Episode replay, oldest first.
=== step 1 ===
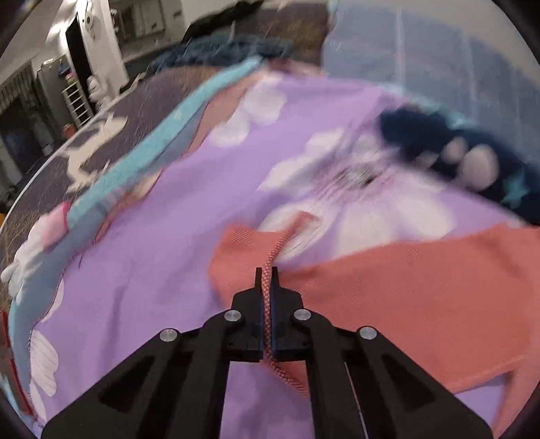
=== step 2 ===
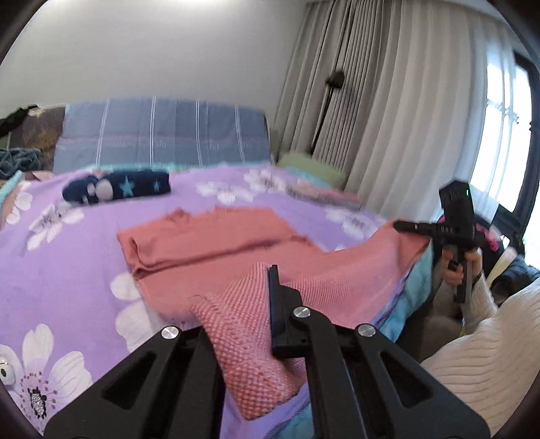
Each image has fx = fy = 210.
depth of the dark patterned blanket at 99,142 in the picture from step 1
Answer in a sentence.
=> The distance between the camera and the dark patterned blanket at 99,142 in the picture from step 1 comes out to 314 mm.
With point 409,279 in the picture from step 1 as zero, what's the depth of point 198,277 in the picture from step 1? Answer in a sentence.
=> The front-to-back separation from point 409,279 in the picture from step 1 back to point 198,277 in the picture from step 1 is 33 mm.
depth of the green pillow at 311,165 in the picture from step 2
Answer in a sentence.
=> The z-distance from the camera to the green pillow at 311,165 in the picture from step 2 is 1431 mm.
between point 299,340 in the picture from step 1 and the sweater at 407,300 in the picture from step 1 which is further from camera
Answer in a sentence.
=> Of the two, point 299,340 in the picture from step 1 and the sweater at 407,300 in the picture from step 1, the farther is the sweater at 407,300 in the picture from step 1.
